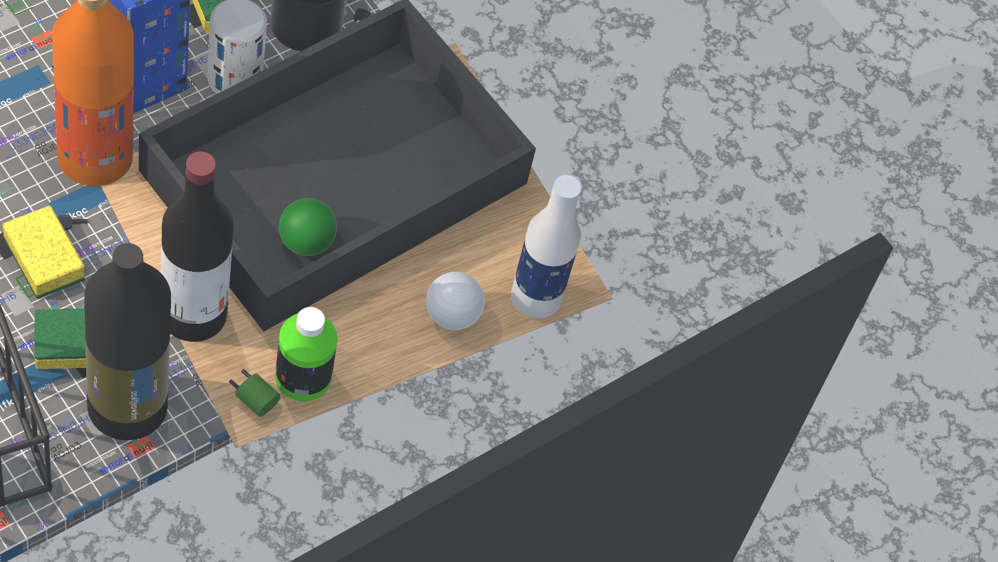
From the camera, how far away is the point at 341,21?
9.551 ft

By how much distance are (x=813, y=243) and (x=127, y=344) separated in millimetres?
1575

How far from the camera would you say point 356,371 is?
106.04 inches

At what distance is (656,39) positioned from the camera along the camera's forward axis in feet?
12.83

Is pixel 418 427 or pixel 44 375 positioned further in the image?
pixel 418 427

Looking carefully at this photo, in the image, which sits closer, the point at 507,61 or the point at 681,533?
the point at 681,533

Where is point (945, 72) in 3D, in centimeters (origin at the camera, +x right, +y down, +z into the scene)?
(74.1, -34.6, 395.6)

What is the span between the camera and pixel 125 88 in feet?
8.68

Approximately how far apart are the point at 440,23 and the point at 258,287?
4.274ft

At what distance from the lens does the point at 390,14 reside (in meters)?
2.87

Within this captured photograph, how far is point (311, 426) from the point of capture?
3454 mm

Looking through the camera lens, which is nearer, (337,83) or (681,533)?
(681,533)

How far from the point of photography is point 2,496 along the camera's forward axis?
2.53m

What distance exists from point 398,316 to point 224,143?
1.003ft

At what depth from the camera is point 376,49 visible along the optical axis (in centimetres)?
291.6

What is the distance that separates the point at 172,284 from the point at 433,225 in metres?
0.34

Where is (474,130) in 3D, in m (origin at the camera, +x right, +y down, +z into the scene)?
(-0.030, -0.181, 2.882)

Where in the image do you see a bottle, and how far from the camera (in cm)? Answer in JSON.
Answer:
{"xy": [306, 355], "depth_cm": 258.7}

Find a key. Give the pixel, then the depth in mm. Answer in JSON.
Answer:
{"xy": [69, 221], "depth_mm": 2744}
